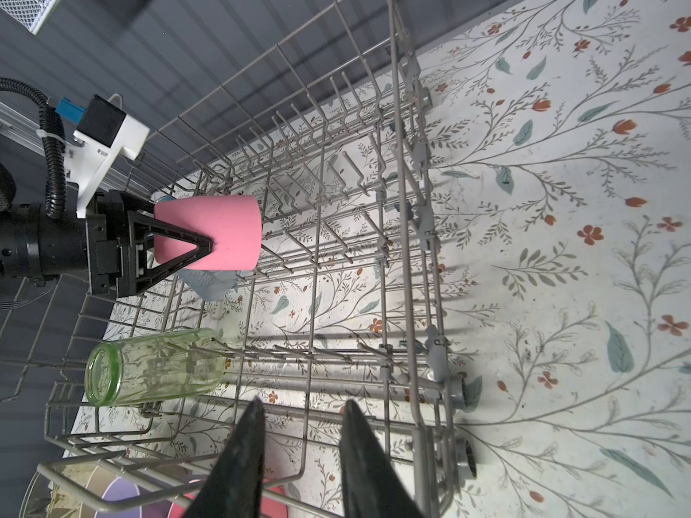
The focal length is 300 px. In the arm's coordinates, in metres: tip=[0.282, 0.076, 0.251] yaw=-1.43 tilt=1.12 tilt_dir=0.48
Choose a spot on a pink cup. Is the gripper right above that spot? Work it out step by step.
Pink cup: at (224, 221)
Where the gripper would land: (451, 428)
Gap right in the image ≈ -0.144 m
Gap up in the image ≈ 0.173 m
Image right, in the arm's axes = (cos(yaw), sin(yaw)) = (cos(-1.43), sin(-1.43)) = (0.140, -0.990)
Image up, in the arm's axes = (-sin(yaw), cos(yaw)) = (0.990, 0.140)
Move = gap right × image right + gap up × image up = -0.144 × (0.140, -0.990) + 0.173 × (0.990, 0.140) = (0.151, 0.167) m
Goal = tip + move = (0.282, 0.076) + (0.151, 0.167) = (0.433, 0.243) m
Distance to move = √(0.151² + 0.167²) = 0.225 m
Lined up (within 0.02 m)? 0.225 ≥ 0.02, so no
